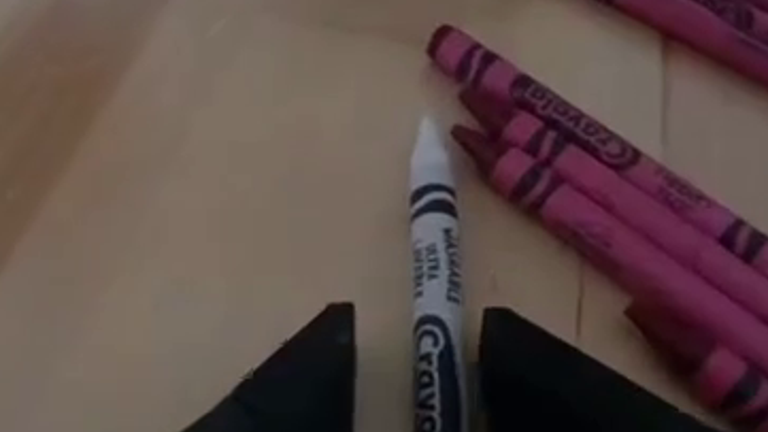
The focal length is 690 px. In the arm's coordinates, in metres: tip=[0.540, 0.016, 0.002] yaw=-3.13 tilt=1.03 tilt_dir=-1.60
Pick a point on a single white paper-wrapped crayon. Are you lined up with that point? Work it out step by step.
Single white paper-wrapped crayon: at (432, 341)
Spot straight below the gripper: (424, 343)
Error right in the picture ≈ 0.001 m
Error up in the picture ≈ -0.002 m
Picture right, in the arm's axes = (cos(yaw), sin(yaw)) = (cos(-3.13), sin(-3.13)) = (-1.000, -0.012)
Picture up, in the arm's axes = (-sin(yaw), cos(yaw)) = (0.012, -1.000)
Move = error right × picture right + error up × picture up = 0.001 × (-1.000, -0.012) + (-0.002) × (0.012, -1.000) = (-0.001, 0.002) m
New position = tip + move = (0.540, 0.016) + (-0.001, 0.002) = (0.539, 0.018) m
Length of the move = √((-0.001)² + 0.002²) = 0.002 m
Lined up (within 0.02 m)? 0.002 < 0.02, so yes
